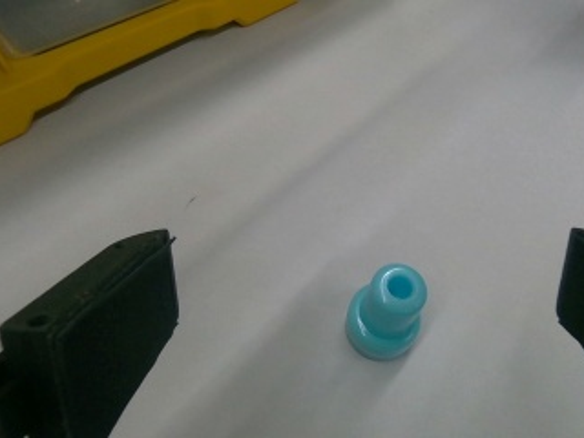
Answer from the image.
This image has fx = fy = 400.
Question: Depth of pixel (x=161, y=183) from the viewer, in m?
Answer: 0.187 metres

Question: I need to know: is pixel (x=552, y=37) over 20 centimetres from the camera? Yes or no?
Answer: yes

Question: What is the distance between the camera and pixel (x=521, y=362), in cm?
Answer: 14.2 centimetres

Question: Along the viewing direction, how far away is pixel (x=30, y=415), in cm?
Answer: 5.9 centimetres

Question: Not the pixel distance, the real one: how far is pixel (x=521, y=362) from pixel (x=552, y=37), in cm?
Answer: 24.2 centimetres

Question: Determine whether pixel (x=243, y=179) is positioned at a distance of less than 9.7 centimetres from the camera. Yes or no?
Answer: no

